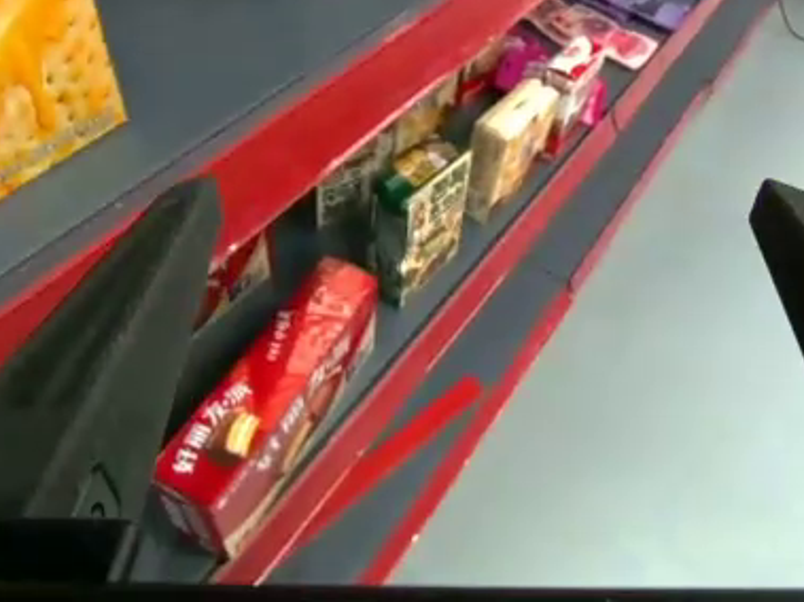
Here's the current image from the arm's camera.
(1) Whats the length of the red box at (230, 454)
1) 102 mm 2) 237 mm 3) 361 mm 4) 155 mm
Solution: 2) 237 mm
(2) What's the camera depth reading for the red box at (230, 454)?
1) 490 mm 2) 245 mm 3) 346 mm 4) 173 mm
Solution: 1) 490 mm
